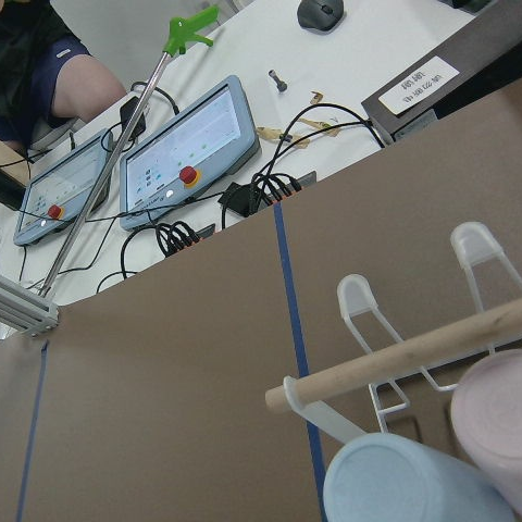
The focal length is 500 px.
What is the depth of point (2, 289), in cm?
68.4
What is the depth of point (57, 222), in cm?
109.0
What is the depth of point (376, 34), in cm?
78.9
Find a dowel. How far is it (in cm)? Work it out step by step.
Pixel: (520, 315)
Edges: (418, 336), (428, 364)
Apparent size = √((428 - 418)² + (364 - 336)²) = 30 px
Real size ≈ 1.4 cm
Depth = focal length · real size / apparent size = 500 · 1.4 / 30 = 23.3 cm
